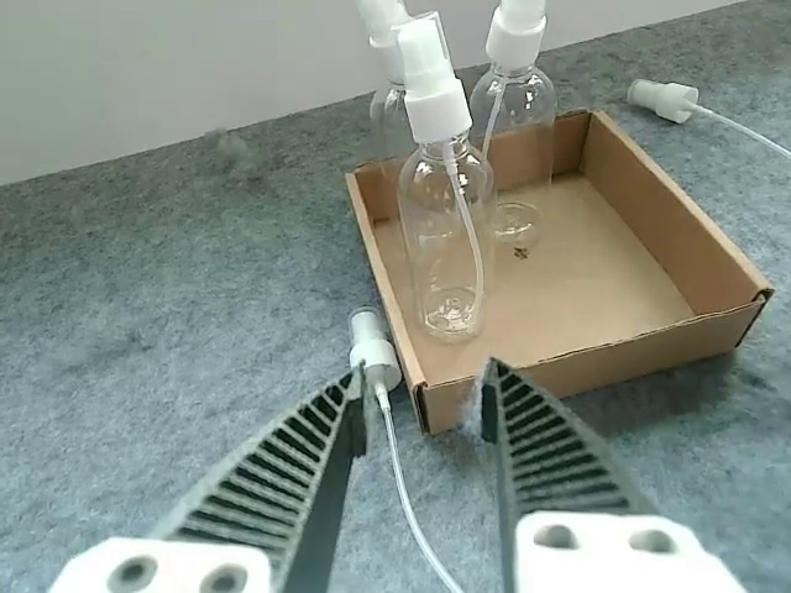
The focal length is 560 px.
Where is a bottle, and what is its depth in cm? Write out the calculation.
Pixel: (446, 182)
Opposite edges: (399, 177), (492, 177)
Size in pixels = 492 - 399 = 93 px
True size ≈ 3.8 cm
Depth = focal length × true size / size in pixels = 560 × 3.8 / 93 = 22.9 cm
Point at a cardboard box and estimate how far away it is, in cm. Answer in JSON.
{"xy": [633, 287], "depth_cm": 28.1}
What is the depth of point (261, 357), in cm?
28.5
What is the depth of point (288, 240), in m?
0.341
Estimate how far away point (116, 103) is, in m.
0.402
